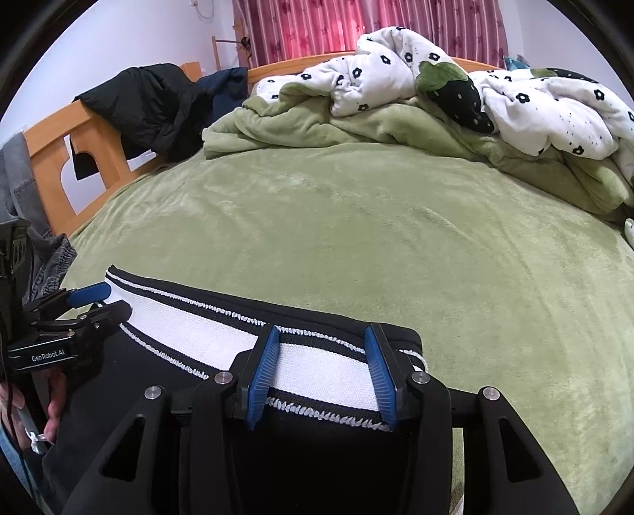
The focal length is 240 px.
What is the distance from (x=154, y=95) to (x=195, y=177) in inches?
15.39

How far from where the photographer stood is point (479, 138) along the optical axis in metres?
0.35

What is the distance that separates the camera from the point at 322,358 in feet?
0.35

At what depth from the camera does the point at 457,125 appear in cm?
37.4

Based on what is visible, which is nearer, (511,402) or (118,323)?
(511,402)

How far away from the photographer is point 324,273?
0.21m

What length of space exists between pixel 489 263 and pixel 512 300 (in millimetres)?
47

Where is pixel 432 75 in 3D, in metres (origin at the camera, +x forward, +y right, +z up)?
(0.336, 0.223, 0.391)

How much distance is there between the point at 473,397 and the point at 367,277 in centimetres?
14.5

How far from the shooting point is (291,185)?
0.36 m

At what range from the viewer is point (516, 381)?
0.12 m

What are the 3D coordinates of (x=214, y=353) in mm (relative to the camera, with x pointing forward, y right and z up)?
(121, -60, -47)

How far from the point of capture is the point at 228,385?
0.07 m

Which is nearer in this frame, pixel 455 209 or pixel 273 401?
pixel 273 401

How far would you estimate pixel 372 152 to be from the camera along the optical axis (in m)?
0.43

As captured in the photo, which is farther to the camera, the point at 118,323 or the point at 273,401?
the point at 118,323

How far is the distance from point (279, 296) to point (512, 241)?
26.0 centimetres

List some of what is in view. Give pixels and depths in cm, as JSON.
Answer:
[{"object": "black jacket", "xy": [155, 103], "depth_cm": 49.4}, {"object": "waistband", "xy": [190, 321], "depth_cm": 13.8}, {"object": "green blanket", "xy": [317, 127], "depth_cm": 48.4}]
